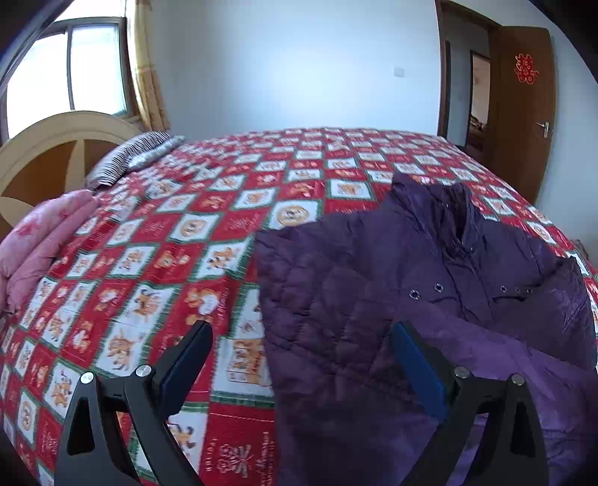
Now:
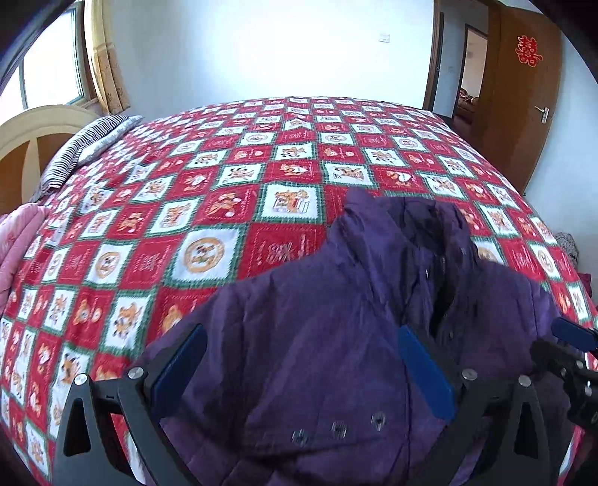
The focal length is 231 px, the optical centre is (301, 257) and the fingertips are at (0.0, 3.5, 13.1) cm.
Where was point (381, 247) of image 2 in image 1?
[419, 200]
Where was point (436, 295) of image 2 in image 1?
[456, 225]
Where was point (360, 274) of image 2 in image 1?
[408, 215]
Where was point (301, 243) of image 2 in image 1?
[363, 209]
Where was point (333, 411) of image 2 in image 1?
[408, 285]
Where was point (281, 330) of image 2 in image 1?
[368, 241]
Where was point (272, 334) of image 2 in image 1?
[363, 242]
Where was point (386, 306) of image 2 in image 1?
[427, 231]
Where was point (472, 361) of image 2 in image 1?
[489, 268]
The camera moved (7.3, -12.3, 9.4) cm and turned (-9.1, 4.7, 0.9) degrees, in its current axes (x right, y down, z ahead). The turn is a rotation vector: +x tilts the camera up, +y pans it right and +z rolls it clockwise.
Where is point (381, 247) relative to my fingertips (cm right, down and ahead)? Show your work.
In image 1: (419, 200)
Lens distortion: too large to triangulate
Depth by eye: about 19.2 cm
Right of the camera: about 7.0 cm
Down from the camera: about -0.9 cm
Offset = (right, down, depth) - fingertips = (7.0, -0.9, 19.2) - (0.0, 3.5, 13.1) = (7.0, -4.4, 6.1) cm
Between the fingers? no
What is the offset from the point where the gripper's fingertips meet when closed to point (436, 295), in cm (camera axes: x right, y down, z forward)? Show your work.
In image 1: (456, 225)
Lens distortion: too large to triangulate
Depth by eye: about 16.5 cm
Right of the camera: about 11.2 cm
Down from the camera: about 3.1 cm
Offset = (right, down, depth) - fingertips = (11.2, 3.1, 16.5) - (0.0, 3.5, 13.1) = (11.2, -0.4, 3.4) cm
Between the fingers? no
